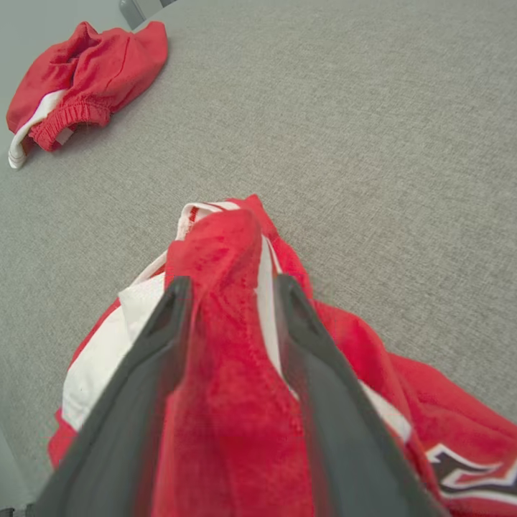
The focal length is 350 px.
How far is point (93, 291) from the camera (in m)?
0.25
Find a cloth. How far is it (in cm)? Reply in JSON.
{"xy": [90, 74], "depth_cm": 31.8}
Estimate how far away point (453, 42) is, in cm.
23.0
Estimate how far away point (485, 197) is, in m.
0.17
